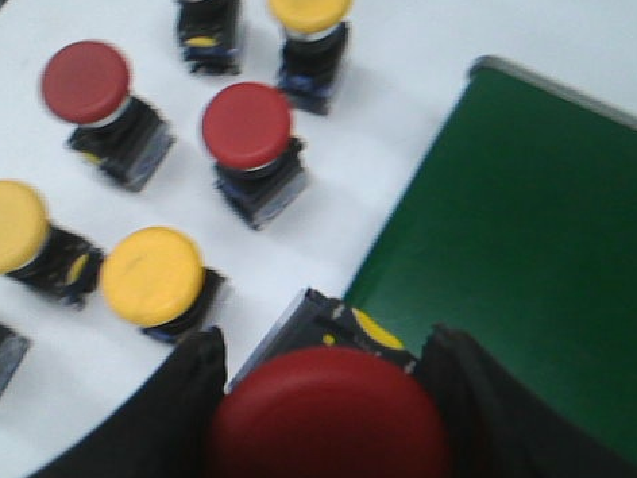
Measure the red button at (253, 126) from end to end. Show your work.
True size ≈ 3.6 cm
Endpoints: (203, 126), (290, 126)
Size in the image = 290 − 203 = 87 px
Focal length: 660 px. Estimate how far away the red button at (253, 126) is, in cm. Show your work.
Distance from the camera = focal length × true size ÷ size in the image = 660 × 3.6 ÷ 87 = 27.3 cm
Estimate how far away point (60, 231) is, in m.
0.292
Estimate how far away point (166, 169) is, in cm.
34.4
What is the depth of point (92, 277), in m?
0.315
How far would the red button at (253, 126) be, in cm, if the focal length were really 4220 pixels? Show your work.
Distance from the camera = focal length × true size ÷ size in the image = 4220 × 3.6 ÷ 87 = 174.6 cm
